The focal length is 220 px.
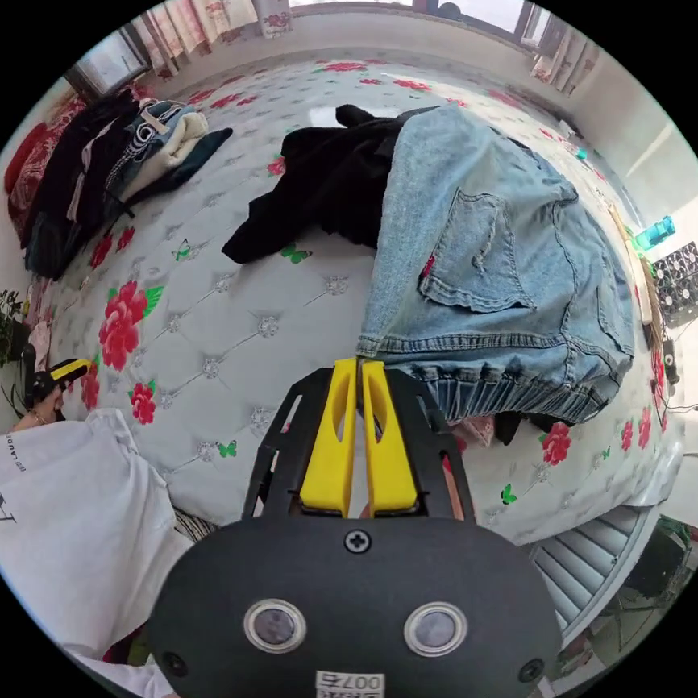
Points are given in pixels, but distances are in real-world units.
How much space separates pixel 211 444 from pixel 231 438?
1.64 inches

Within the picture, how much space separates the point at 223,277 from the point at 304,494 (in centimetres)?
38.7

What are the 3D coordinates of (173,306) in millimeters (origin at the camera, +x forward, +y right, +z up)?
(339, -321, 84)

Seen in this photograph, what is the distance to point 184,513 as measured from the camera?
275mm

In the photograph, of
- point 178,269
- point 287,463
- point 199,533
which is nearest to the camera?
point 287,463

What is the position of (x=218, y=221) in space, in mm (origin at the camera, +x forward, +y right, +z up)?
(368, -258, 259)

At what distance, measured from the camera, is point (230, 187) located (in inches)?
15.14

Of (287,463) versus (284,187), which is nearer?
(287,463)

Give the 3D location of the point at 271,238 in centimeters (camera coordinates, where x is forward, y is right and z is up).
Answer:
(32.8, -12.3, 17.8)

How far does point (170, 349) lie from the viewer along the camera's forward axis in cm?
32.5

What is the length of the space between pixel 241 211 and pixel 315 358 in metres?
0.33

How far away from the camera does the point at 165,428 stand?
30.1 centimetres

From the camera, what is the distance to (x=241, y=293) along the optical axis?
1.102 feet

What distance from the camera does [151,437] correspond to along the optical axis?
11.77 inches

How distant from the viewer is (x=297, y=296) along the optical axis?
33.2 centimetres

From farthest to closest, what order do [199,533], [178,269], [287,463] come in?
[178,269] > [199,533] > [287,463]

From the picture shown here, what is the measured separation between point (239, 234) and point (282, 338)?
186 mm

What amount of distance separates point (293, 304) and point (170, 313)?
0.801 feet

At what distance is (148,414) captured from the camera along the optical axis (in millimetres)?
306

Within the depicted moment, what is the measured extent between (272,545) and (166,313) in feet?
1.49

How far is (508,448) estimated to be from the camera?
10.92 inches

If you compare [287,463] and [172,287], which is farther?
[172,287]

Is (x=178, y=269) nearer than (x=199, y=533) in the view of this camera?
No
